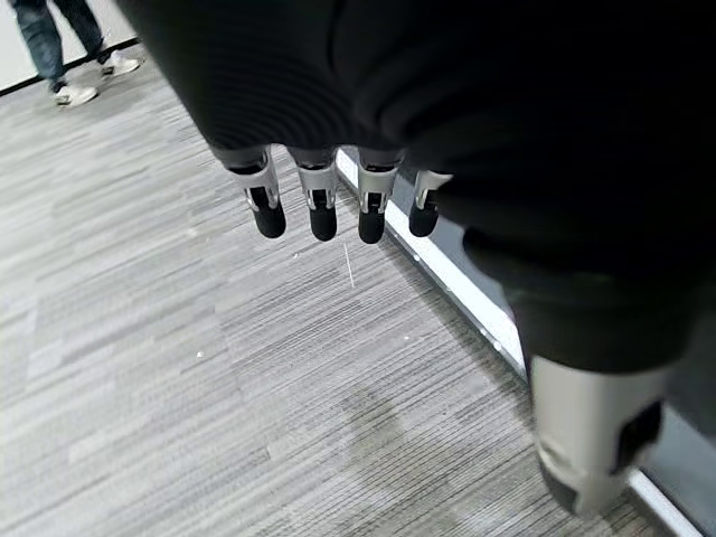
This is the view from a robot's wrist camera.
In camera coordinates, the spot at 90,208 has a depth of 122.9cm.
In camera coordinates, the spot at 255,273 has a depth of 90.3cm.
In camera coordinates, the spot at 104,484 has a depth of 61.1cm.
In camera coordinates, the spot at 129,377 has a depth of 75.3cm.
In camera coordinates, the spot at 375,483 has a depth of 55.4cm.
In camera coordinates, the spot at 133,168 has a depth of 137.3cm.
